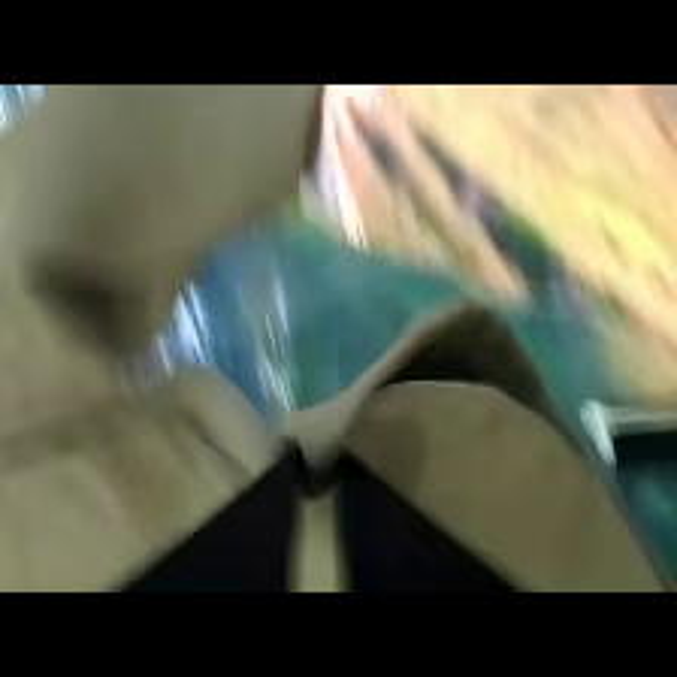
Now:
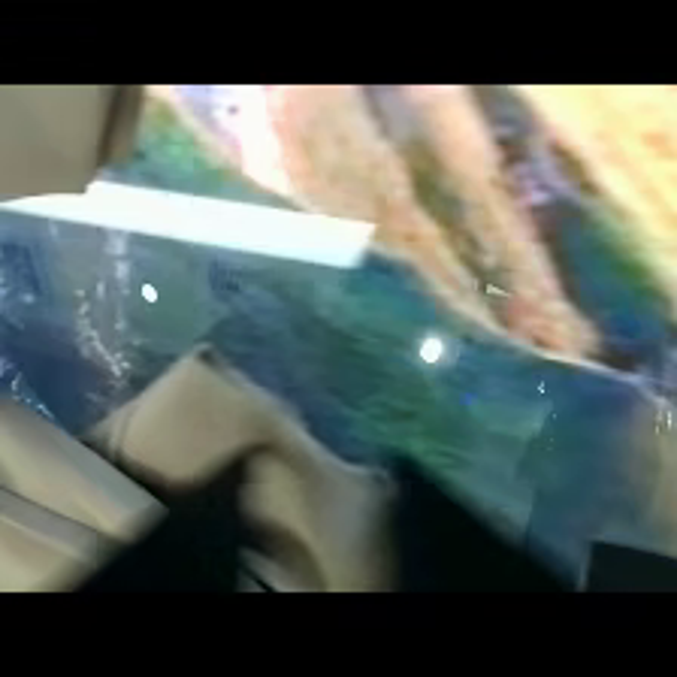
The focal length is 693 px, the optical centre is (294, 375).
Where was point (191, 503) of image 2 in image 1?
on the gripper
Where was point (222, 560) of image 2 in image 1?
on the gripper
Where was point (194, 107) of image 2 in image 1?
[328, 218]
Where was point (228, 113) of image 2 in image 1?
[347, 217]
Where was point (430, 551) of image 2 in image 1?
on the gripper
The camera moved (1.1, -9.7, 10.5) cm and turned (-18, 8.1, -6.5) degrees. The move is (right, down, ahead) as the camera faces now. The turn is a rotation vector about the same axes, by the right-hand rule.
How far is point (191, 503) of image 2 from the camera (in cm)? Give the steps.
In image 1: it moves with the camera, so can't triangulate
Estimated depth ≈ 13.1 cm
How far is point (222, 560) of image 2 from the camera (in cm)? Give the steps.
In image 1: it moves with the camera, so can't triangulate
Estimated depth ≈ 12.9 cm
